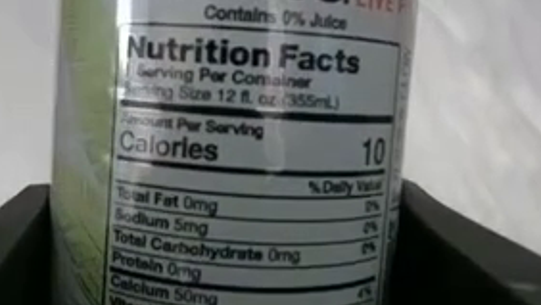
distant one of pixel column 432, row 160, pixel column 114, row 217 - Pixel column 432, row 160
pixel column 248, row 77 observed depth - 77 mm
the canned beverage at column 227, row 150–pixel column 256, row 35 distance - 15 mm
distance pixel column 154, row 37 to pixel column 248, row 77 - 13 mm
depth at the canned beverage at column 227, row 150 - 77 mm
